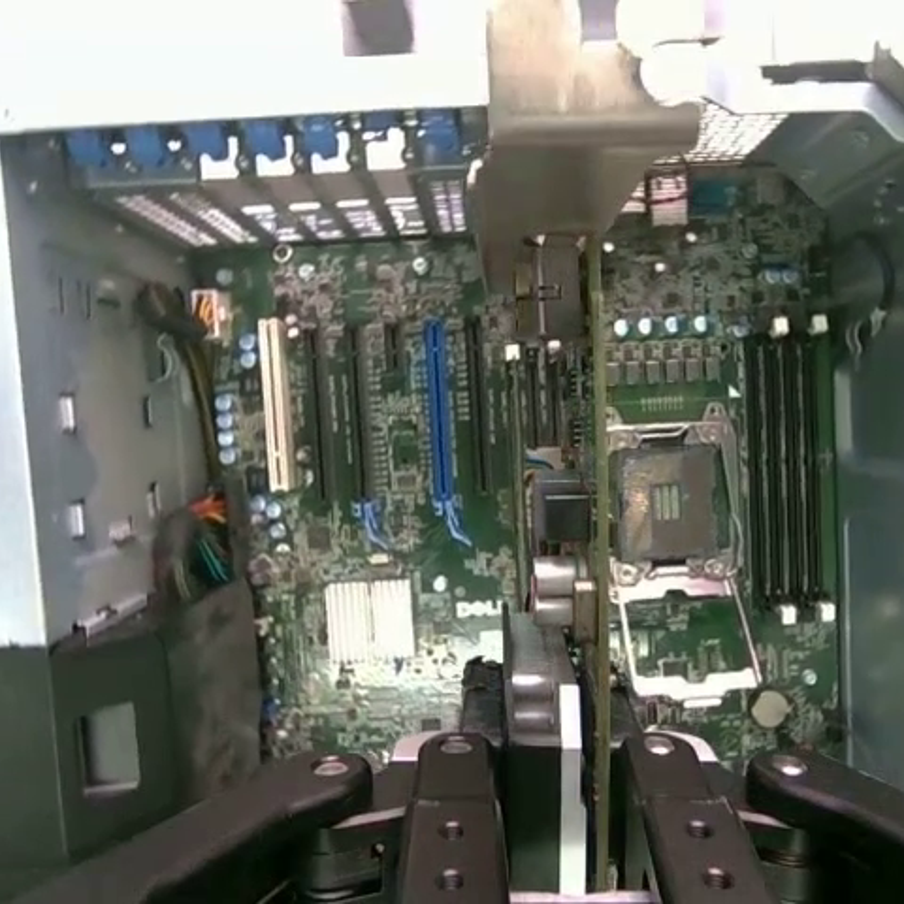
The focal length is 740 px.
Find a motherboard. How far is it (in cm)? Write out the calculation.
Location: (388, 415)
Endpoints: (247, 542), (832, 450)
Apparent span = √((832 − 247)² + (542 − 450)²) = 592 px
True span ≈ 30.9 cm
Depth = focal length × true span ÷ apparent span = 740 × 30.9 ÷ 592 = 38.6 cm
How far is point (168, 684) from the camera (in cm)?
27.3
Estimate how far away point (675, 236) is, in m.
0.38
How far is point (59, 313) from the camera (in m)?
0.26
